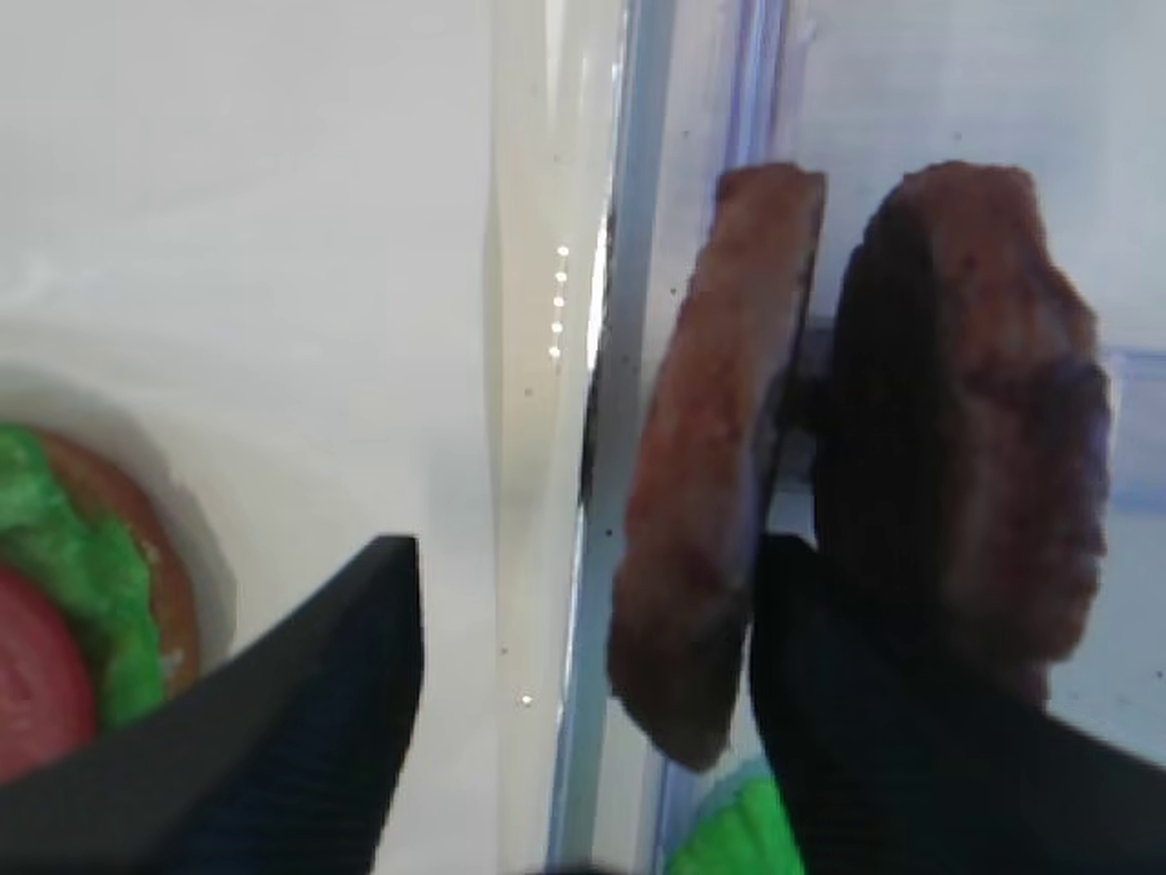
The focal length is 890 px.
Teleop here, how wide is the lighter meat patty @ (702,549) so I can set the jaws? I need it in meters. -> approximately 0.014 meters
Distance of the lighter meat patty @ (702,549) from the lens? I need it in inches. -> approximately 4.0 inches
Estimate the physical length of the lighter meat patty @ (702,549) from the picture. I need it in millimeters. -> approximately 78 millimeters
